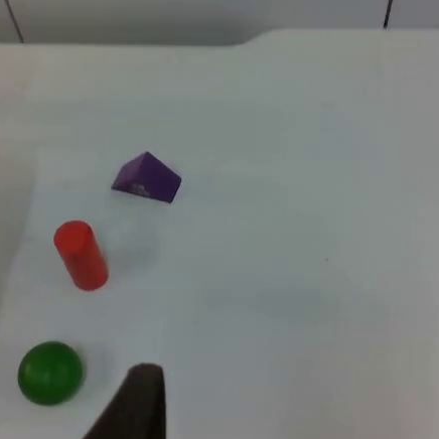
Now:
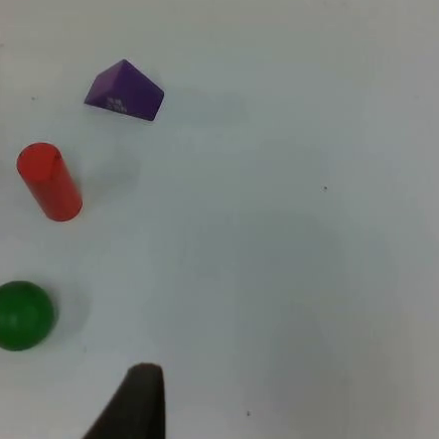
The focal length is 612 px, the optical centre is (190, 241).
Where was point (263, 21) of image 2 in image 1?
[268, 118]
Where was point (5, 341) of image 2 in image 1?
[38, 397]
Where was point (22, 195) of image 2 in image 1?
[55, 268]
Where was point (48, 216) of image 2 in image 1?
[78, 286]
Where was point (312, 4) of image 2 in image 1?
[311, 104]
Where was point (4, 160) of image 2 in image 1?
[41, 238]
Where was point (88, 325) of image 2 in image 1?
[112, 384]
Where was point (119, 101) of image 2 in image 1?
[142, 186]
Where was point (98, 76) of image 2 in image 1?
[123, 166]
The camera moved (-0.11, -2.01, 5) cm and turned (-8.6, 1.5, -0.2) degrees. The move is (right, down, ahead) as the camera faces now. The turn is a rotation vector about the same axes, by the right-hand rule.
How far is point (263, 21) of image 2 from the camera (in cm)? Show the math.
Same point in image 1: (268, 118)
Lens distortion: small
With the camera's turn undone = (268, 118) rotated by (8.6, -1.5, 0.2) degrees = (255, 19)
Disparity in x = 255 - 263 = -8 px, too small to triangulate
Depth by eye ≈ 51.3 cm
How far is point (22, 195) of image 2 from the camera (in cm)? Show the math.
Same point in image 1: (55, 268)
Lens distortion: small
With the camera's turn undone = (55, 268) rotated by (8.6, -1.5, 0.2) degrees = (37, 175)
Disparity in y = 175 - 195 = -20 px
Pixels from centre = 175 - 241 = -66 px
Depth = (focal length × move down - pixels from centre × move ahead) / disparity = (612 × (-2.01) - (-66) × 5) / (-20) = (-1230.12 - (-330)) / (-20) = -900.12 / (-20) = 45.0 cm
